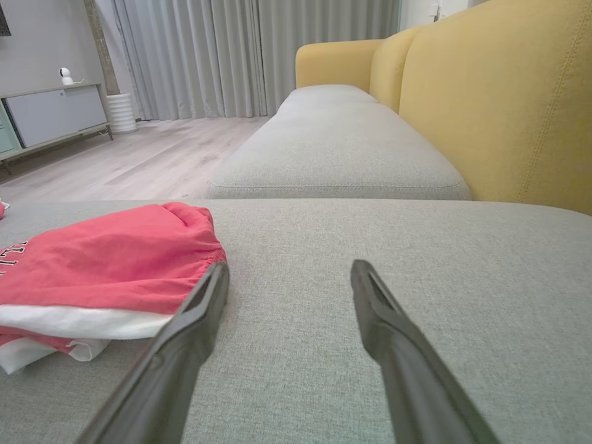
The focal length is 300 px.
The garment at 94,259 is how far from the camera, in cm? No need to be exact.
22cm.
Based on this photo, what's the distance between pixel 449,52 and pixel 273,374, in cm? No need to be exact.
It's about 100cm.
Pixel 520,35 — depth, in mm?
I'd say 540mm.
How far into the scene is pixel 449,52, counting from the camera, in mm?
The camera is 879mm from pixel 449,52.
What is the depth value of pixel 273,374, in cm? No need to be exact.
It's 18cm away.
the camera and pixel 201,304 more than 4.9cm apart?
Yes.
